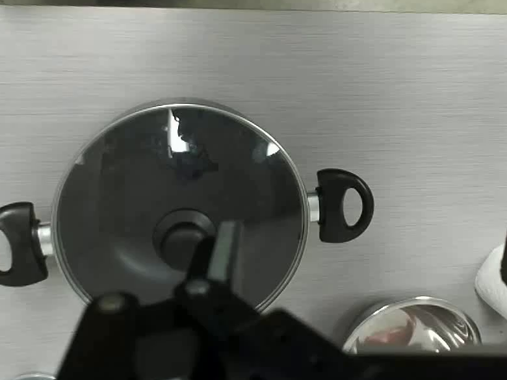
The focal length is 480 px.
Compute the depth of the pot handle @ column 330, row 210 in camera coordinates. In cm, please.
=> 47.7 cm.
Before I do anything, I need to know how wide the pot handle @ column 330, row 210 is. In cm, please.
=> 5.5 cm.
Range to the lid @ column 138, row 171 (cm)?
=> 47.1 cm.
